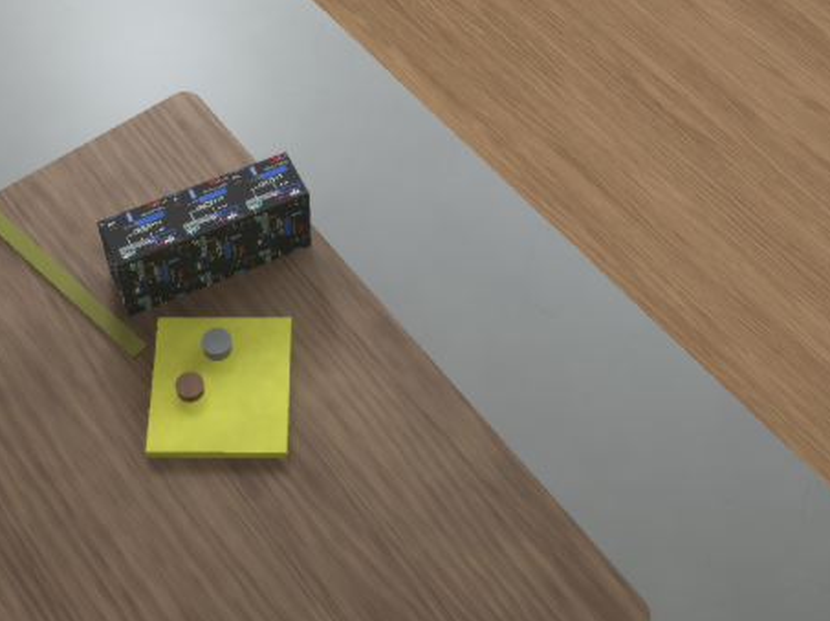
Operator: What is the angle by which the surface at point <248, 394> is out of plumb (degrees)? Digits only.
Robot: 90
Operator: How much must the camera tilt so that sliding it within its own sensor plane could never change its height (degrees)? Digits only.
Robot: 30
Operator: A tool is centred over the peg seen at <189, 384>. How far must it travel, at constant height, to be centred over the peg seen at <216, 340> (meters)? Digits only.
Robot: 0.04
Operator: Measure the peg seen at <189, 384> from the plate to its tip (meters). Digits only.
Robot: 0.01
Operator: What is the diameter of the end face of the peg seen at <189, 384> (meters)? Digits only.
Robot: 0.02
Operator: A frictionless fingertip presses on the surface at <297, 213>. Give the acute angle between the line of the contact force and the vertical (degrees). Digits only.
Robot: 90
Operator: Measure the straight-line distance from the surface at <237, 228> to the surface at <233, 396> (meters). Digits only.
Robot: 0.13
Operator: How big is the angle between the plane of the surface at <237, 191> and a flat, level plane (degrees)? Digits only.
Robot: 0
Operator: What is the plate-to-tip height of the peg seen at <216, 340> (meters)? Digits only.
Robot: 0.01
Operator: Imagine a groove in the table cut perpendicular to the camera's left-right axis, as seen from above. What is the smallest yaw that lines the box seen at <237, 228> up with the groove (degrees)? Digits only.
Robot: 59
